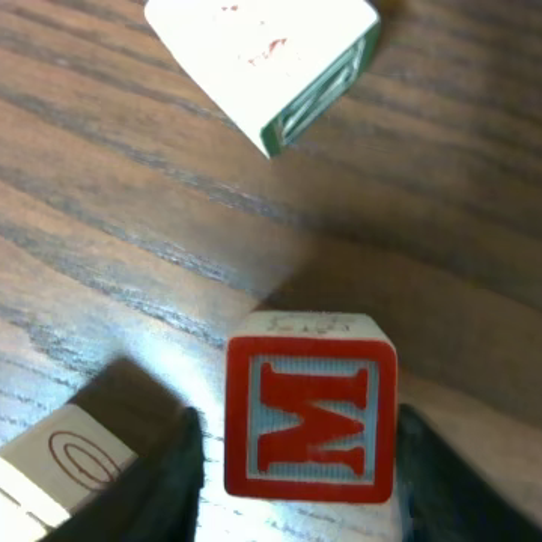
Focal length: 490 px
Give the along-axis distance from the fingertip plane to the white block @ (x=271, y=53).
Around 18 millimeters to go.
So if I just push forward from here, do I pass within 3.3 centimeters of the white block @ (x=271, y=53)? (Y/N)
N
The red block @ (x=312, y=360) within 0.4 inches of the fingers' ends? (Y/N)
N
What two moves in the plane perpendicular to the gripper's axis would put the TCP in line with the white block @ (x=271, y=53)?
Shift 3 millimeters left and 70 millimeters up.
